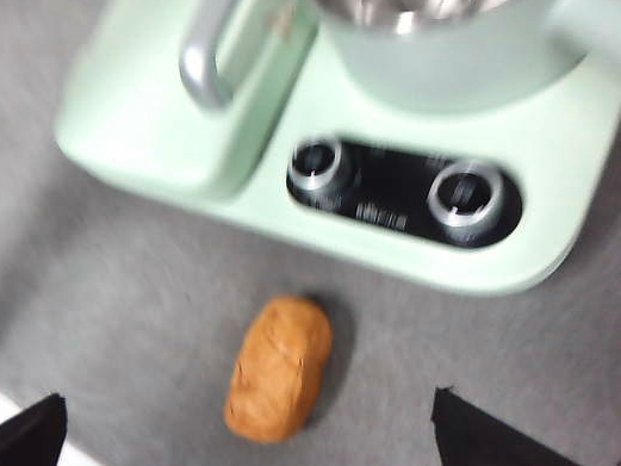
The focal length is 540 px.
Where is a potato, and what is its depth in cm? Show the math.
Pixel: (278, 367)
Edges: (260, 441), (300, 295)
Size in the image = sqrt((300 - 260)**2 + (441 - 295)**2) = 151 px
Physical size ~ 9.3 cm
Distance = focal length * physical size / size in the image = 540 * 9.3 / 151 = 33.3 cm
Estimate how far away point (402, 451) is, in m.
0.317
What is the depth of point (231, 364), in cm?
38.4
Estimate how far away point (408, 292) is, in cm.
33.9
